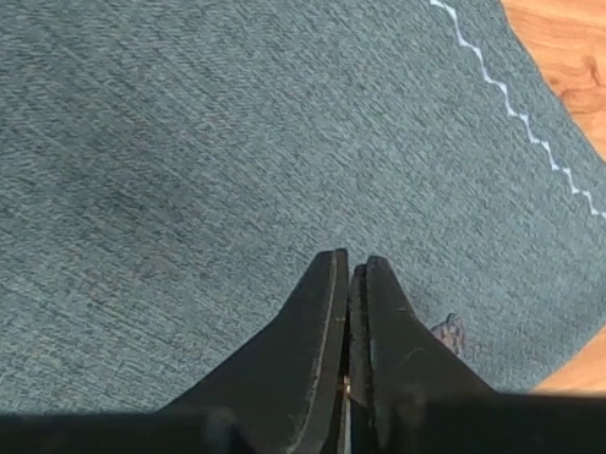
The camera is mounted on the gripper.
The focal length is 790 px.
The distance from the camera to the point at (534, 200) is 0.348 m.
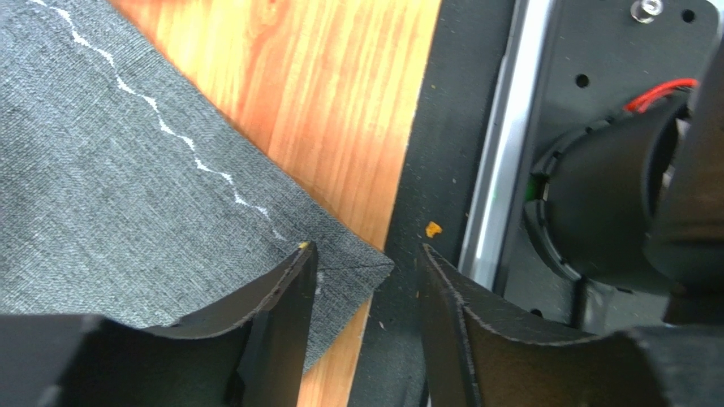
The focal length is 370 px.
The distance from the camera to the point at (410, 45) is 0.161 m.
